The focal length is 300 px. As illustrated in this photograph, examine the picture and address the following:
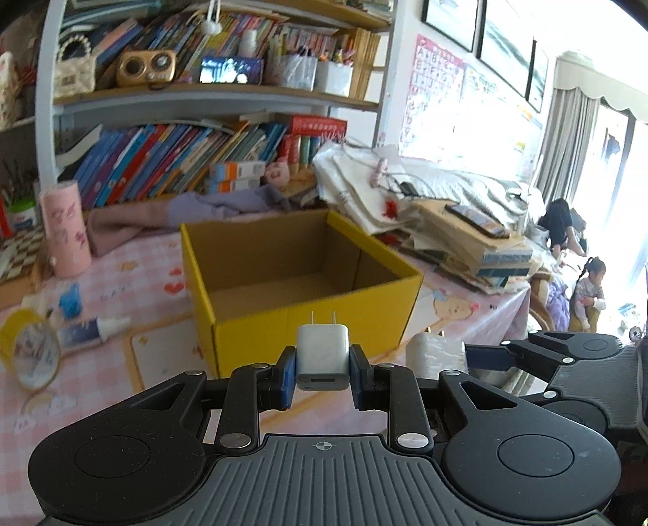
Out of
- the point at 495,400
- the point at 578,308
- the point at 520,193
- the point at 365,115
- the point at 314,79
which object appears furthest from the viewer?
the point at 520,193

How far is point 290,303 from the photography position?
44.3 centimetres

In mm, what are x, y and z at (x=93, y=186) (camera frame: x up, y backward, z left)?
(221, -542, 555)

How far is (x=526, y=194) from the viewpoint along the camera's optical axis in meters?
2.119

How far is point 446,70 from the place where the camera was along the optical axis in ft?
4.127

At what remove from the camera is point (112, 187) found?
0.574 m

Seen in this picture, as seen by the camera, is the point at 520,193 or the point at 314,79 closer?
the point at 314,79

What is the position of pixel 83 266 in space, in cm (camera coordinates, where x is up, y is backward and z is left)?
(2.3, -41.4, 43.4)

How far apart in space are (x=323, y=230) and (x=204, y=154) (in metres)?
0.439

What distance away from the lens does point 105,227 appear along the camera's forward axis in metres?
0.497

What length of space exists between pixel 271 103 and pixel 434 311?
78.9 cm

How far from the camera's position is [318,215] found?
0.469 metres

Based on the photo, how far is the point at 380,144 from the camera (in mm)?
887

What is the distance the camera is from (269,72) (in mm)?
625

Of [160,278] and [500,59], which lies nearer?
[160,278]

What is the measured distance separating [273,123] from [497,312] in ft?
2.469

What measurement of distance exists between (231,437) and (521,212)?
2.380 m

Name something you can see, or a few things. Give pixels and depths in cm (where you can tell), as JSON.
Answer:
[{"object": "tube", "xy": [95, 329], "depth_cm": 28.8}, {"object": "pink cylinder", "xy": [65, 228]}, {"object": "phone", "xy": [478, 220], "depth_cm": 59.1}, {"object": "small white charger plug", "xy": [322, 356], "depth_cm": 12.9}, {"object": "round yellow clock", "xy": [30, 350]}, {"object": "blue toy", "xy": [71, 303], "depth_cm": 29.3}]
